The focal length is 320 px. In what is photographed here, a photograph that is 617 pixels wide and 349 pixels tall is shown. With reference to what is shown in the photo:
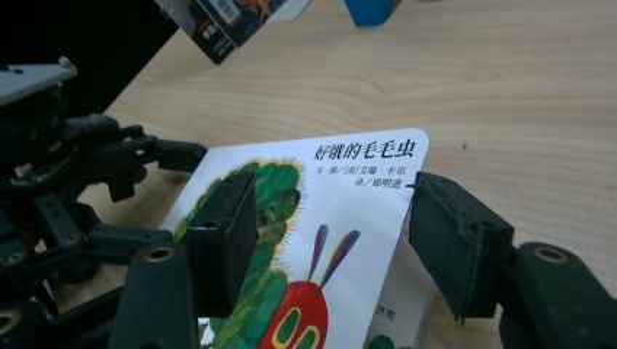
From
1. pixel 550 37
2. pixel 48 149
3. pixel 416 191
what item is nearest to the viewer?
pixel 416 191

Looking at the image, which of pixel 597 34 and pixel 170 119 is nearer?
pixel 597 34

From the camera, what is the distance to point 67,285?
26.4 centimetres

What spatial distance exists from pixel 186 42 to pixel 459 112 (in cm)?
43.6

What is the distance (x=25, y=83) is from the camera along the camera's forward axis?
184 millimetres

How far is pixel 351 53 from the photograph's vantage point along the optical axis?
0.25m

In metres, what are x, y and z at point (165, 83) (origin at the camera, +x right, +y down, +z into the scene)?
(-0.193, -0.122, 0.425)

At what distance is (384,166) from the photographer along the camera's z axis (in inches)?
4.90

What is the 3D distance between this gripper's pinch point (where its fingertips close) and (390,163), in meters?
0.03

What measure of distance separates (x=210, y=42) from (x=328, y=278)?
1.091 ft

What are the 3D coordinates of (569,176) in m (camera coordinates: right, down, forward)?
(0.107, 0.001, 0.129)

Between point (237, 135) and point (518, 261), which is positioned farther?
point (237, 135)

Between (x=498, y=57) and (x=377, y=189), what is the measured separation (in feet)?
0.41

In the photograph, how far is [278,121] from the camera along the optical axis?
0.25 metres

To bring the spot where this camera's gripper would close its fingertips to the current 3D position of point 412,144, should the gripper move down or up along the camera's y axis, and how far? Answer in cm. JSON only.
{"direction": "up", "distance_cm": 1.8}

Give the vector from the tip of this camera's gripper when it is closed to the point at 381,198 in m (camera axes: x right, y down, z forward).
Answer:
(0.017, 0.002, -0.002)

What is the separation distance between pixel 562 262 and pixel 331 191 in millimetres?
86

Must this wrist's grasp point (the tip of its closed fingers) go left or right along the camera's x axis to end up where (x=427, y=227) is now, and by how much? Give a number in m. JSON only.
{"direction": "right", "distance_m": 0.023}

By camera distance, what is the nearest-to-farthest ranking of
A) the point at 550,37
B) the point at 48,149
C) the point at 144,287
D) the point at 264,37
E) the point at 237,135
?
1. the point at 144,287
2. the point at 550,37
3. the point at 48,149
4. the point at 237,135
5. the point at 264,37

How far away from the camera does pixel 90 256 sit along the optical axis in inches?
6.65

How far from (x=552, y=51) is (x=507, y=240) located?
153 mm

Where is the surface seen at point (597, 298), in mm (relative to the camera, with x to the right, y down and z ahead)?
(48, 21, 52)

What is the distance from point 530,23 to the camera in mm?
180

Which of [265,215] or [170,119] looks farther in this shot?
[170,119]

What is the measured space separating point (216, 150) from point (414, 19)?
0.18 meters

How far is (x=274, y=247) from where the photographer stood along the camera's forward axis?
13.9cm

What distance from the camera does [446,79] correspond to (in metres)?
0.19
